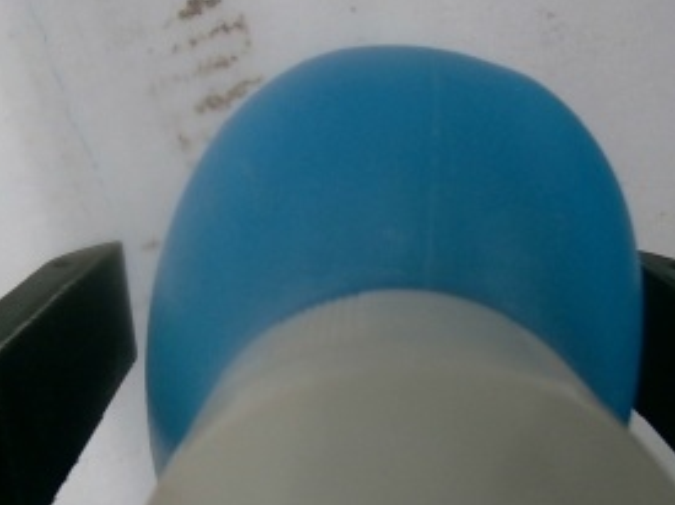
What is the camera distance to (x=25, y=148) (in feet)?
0.69

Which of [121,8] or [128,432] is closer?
[121,8]

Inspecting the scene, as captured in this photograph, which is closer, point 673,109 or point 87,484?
point 673,109

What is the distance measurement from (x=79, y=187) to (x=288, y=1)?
11.2 cm

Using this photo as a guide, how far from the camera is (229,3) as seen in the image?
19.6cm

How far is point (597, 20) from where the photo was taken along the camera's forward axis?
0.638 feet

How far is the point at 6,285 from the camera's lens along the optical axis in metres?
0.23

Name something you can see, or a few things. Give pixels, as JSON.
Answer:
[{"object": "bottle", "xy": [403, 199]}]

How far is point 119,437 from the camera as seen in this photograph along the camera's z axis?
0.24 m

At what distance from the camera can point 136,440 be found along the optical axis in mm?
239

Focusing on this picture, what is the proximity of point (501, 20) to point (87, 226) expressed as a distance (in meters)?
0.18

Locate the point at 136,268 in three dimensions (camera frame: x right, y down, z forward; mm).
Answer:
(-85, 7, 221)

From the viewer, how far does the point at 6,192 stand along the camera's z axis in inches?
8.45

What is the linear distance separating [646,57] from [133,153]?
0.644 ft

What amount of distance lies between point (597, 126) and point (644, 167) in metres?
0.02

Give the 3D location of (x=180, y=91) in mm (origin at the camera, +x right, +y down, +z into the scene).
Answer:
(-61, -63, 204)

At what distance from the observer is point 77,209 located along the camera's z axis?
216 millimetres

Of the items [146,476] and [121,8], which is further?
[146,476]
